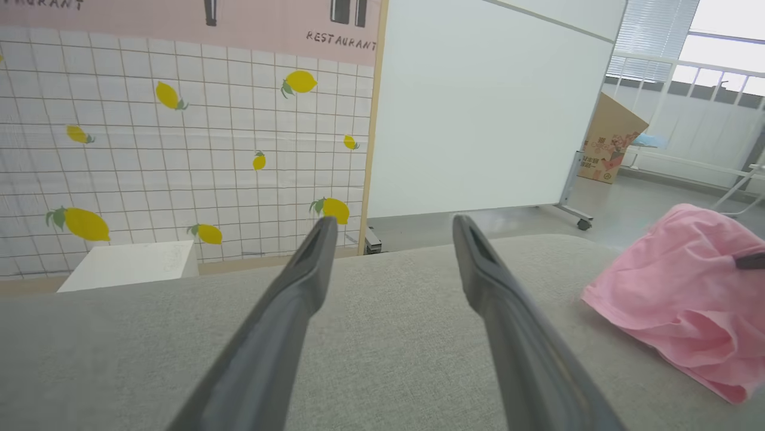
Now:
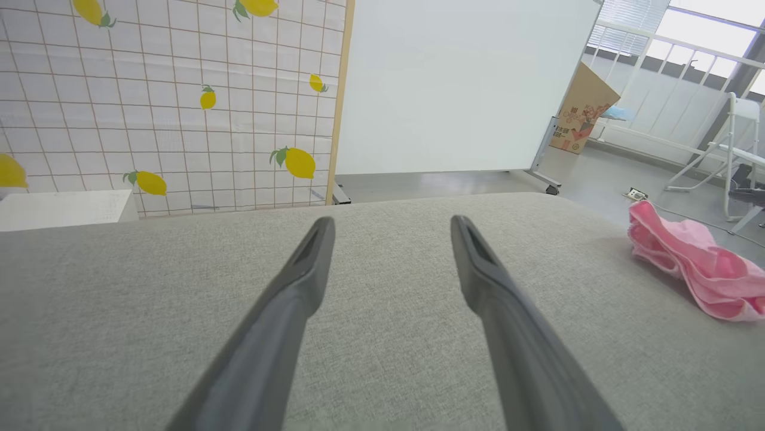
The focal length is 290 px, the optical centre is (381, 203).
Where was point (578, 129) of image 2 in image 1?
[608, 159]
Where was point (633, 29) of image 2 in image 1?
[655, 57]
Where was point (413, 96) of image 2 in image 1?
[436, 143]
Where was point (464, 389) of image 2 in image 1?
[476, 413]
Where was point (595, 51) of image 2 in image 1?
[618, 81]
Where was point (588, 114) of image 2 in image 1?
[617, 143]
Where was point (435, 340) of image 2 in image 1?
[454, 374]
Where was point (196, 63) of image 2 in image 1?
[250, 133]
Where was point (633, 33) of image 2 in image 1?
[655, 60]
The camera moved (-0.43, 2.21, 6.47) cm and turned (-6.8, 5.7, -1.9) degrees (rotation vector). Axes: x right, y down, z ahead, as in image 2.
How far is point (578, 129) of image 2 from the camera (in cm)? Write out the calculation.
Match in image 1: (608, 159)
Lens distortion: small
Corrected for the turn = (608, 159) rotated by (6.8, -5.7, 1.9) degrees = (571, 134)
Shift in x = 571 − 578 = -7 px, too small to triangulate
Depth ≈ 226.5 cm
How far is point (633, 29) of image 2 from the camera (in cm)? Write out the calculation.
Match in image 1: (655, 57)
Lens distortion: too large to triangulate
Depth ≈ 245.8 cm
